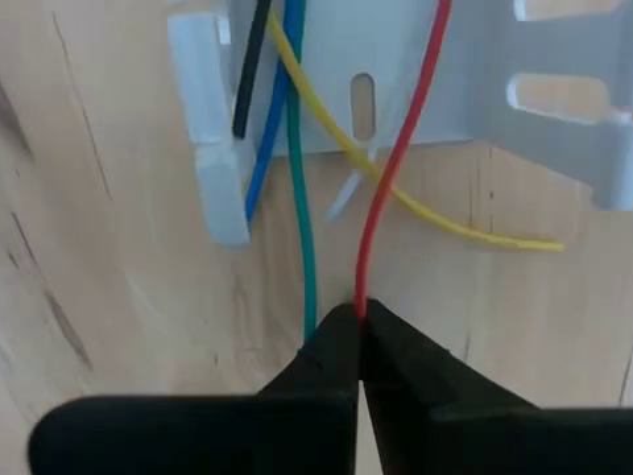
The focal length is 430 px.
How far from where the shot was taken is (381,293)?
0.107 meters

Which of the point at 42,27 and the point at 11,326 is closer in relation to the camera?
the point at 42,27

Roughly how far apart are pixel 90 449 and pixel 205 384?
0.081 meters

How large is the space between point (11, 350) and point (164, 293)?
0.141ft

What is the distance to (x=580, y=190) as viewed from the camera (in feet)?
0.325

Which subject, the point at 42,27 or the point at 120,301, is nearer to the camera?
the point at 42,27

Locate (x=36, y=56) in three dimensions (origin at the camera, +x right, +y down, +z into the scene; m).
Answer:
(-0.054, -0.035, 0.082)

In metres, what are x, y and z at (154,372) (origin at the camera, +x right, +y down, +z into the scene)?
(-0.042, 0.036, 0.112)

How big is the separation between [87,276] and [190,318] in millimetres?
26

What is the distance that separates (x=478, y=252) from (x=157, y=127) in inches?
3.08

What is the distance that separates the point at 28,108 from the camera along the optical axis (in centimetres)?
8.5

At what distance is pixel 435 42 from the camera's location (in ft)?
0.278

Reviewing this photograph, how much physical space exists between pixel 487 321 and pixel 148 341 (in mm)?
88

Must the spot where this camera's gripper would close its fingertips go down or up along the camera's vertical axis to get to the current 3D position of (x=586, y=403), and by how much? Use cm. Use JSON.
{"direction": "down", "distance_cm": 3.0}

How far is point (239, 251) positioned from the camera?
0.100 metres

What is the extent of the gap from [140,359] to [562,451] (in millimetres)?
100

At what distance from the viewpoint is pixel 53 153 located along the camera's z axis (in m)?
0.089

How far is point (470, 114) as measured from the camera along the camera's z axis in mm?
91

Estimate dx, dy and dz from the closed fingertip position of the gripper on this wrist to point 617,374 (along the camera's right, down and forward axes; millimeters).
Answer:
(76, 20, 13)

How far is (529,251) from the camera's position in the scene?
0.104 metres

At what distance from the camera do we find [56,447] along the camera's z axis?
0.037 m

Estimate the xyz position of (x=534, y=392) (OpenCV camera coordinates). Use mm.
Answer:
(63, 45, 123)

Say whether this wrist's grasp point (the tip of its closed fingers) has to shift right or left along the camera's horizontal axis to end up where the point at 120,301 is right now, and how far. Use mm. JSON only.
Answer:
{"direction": "left", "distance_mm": 58}

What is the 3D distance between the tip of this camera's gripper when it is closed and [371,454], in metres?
0.049
